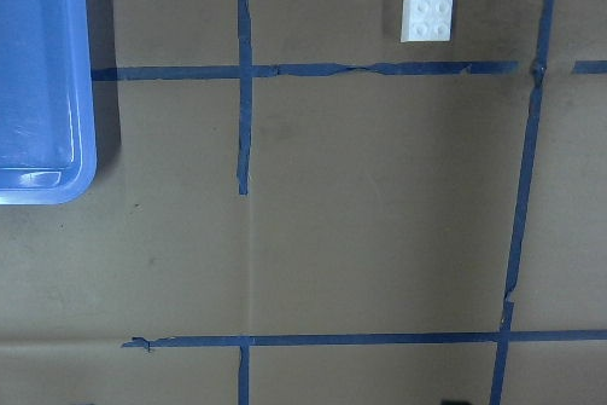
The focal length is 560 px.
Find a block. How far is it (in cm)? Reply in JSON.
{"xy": [426, 22], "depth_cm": 42.3}
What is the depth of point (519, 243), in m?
0.491
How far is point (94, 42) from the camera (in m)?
0.445
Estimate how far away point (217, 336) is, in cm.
51.3
